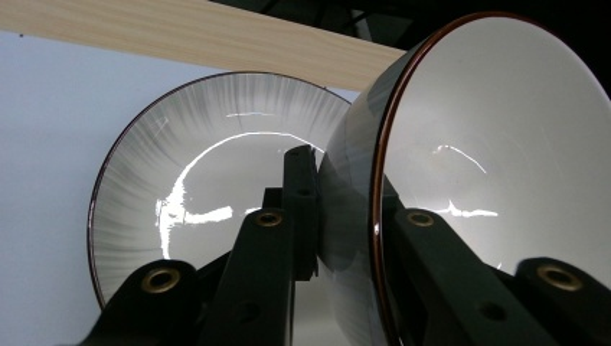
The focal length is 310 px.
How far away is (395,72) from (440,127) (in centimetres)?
8.3

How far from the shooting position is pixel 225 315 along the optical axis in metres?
0.048

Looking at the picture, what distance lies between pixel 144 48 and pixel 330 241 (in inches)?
8.95

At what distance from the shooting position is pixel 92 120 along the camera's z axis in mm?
174

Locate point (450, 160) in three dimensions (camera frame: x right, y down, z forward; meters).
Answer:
(0.077, -0.007, 0.167)

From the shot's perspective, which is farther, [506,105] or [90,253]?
[506,105]

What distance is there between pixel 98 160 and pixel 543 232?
23.6cm

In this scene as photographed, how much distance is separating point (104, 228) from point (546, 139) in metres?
0.207

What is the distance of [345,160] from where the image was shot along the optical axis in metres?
0.090

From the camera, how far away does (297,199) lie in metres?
0.083

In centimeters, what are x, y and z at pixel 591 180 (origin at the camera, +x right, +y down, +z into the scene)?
(13.5, 0.4, 14.6)

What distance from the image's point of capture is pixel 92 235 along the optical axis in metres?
0.120

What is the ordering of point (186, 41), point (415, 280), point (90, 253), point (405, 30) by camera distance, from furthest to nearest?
point (405, 30) → point (186, 41) → point (90, 253) → point (415, 280)

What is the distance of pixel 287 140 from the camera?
8.18 inches

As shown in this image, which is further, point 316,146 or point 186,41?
point 186,41

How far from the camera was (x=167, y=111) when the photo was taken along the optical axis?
0.162 m

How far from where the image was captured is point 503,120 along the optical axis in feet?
0.512
